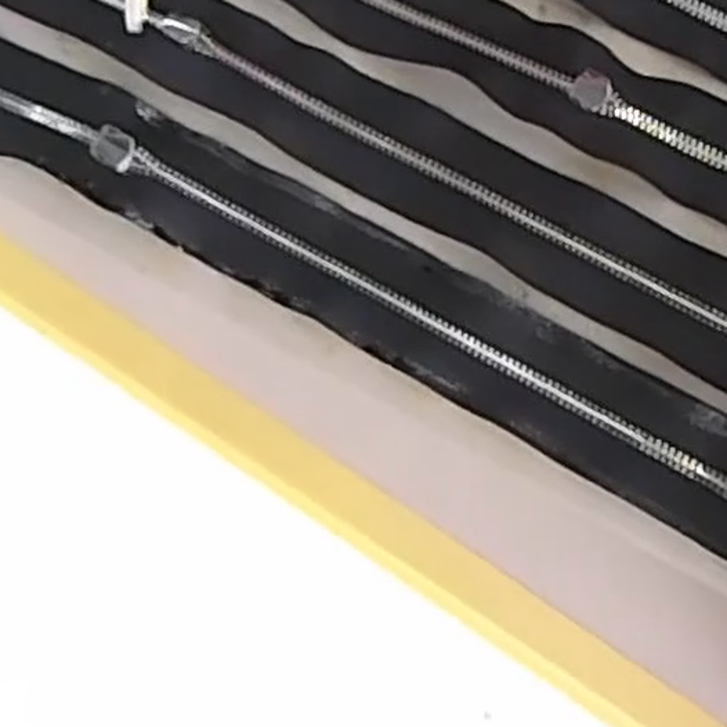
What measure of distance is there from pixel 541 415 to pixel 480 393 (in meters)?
0.017

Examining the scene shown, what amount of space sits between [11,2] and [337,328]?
134 millimetres

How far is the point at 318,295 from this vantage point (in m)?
0.262

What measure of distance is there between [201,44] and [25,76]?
50 millimetres

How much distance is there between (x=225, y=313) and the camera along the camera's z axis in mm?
268

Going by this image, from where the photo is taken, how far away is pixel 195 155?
0.884ft

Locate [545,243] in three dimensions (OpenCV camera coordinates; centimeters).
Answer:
(4.9, -3.2, 25.6)

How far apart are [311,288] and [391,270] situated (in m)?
0.022

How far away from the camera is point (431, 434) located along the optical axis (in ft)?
0.831

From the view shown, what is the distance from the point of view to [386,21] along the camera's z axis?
0.893 feet

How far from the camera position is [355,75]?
27.0cm

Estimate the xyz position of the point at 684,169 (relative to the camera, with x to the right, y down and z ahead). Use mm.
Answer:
(88, -53, 254)

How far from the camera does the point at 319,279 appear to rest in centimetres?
26.3

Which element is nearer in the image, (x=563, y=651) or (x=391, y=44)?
(x=563, y=651)

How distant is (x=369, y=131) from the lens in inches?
10.52

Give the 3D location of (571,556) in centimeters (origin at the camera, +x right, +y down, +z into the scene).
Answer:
(5.3, 4.8, 24.7)

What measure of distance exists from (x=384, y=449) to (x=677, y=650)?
0.088 m

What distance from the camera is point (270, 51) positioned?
0.273m

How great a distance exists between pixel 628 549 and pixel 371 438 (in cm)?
7.1
